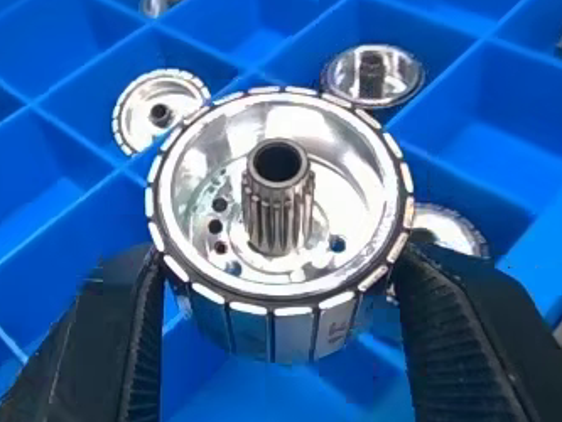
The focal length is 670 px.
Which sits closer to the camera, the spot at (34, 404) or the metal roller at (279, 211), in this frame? The spot at (34, 404), it seems.
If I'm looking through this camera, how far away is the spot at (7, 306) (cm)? Approximately 18.9 centimetres.
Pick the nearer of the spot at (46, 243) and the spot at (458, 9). That would be the spot at (46, 243).
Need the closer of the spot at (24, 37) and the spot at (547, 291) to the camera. Going with the spot at (547, 291).
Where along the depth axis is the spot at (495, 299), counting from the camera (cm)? 8.2 centimetres from the camera.
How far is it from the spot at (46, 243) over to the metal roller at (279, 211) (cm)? roughly 11.6 centimetres
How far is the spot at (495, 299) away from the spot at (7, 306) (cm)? roughly 15.1 centimetres
